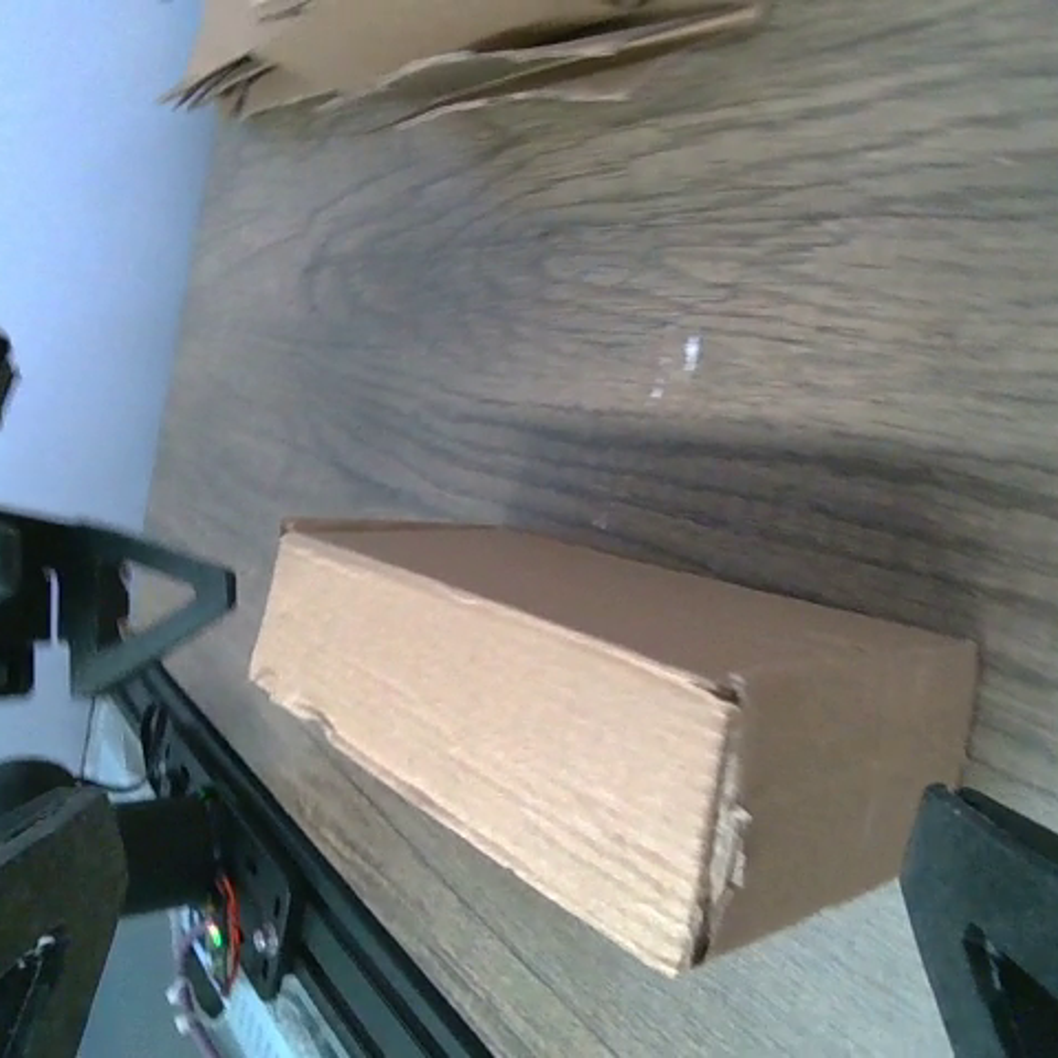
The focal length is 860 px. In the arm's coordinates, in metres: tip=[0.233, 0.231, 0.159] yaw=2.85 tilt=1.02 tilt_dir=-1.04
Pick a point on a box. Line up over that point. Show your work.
Box: pixel (697, 759)
Where the gripper would land: (1030, 760)
Error right in the image ≈ -0.019 m
Error up in the image ≈ 0.005 m
Image right, in the arm's axes = (cos(yaw), sin(yaw)) = (cos(2.85), sin(2.85)) = (-0.958, 0.287)
Image up, in the arm's axes = (-sin(yaw), cos(yaw)) = (-0.287, -0.958)
Move = error right × image right + error up × image up = -0.019 × (-0.958, 0.287) + 0.005 × (-0.287, -0.958) = (0.017, -0.010) m
Target = tip + move = (0.233, 0.231) + (0.017, -0.010) = (0.250, 0.221) m
Length of the move = √(0.017² + (-0.010)²) = 0.01972 m
Lined up already (within 0.02 m)? 0.01972 < 0.02, so yes
